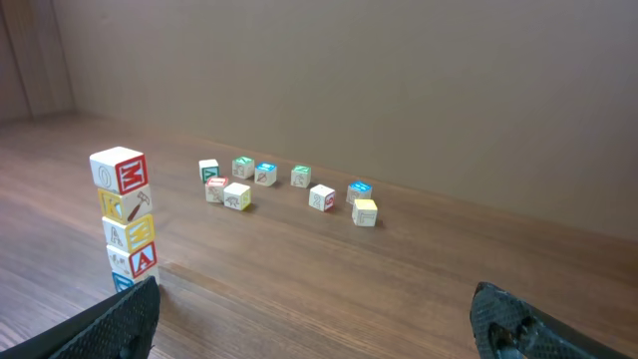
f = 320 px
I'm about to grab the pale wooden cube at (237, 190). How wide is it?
3.9 cm

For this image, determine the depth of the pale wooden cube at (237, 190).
49.3 cm

